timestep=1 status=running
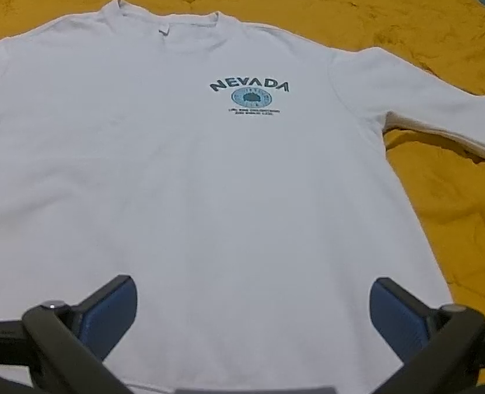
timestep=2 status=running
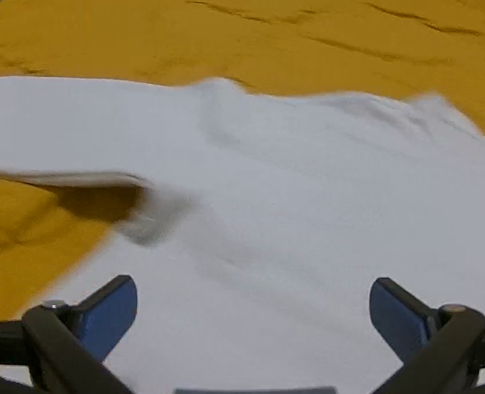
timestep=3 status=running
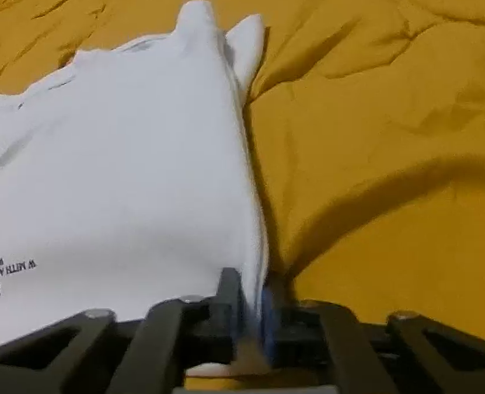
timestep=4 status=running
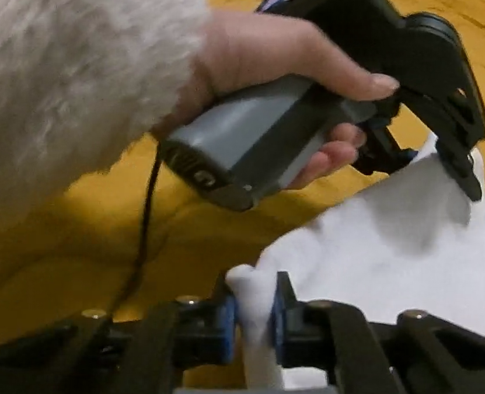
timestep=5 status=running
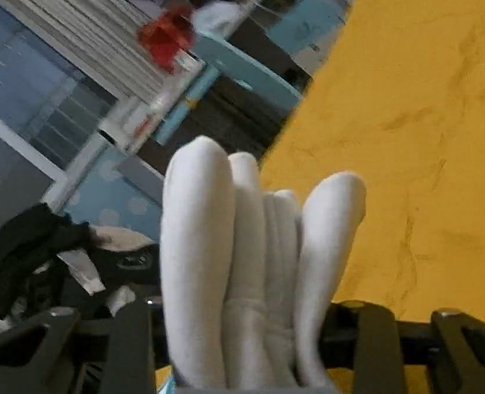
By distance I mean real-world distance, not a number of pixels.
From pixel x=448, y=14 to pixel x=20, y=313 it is 81.2 in.
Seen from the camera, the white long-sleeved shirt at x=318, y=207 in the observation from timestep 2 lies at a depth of 12.2 in.
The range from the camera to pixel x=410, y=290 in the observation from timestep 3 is 5.3 in.
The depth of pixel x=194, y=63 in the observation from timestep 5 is 83.5 in.
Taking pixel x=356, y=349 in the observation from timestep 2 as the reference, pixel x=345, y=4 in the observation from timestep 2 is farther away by 22.9 in.
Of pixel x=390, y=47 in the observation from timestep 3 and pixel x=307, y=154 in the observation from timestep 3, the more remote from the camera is pixel x=390, y=47 in the observation from timestep 3.
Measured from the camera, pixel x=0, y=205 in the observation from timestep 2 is 10.3 in away.
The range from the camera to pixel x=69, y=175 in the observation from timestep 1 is 14.4 in.
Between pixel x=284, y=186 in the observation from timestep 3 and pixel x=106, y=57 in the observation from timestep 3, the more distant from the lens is pixel x=106, y=57 in the observation from timestep 3.
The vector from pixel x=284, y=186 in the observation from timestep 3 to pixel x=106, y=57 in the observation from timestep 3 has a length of 10.8 in.
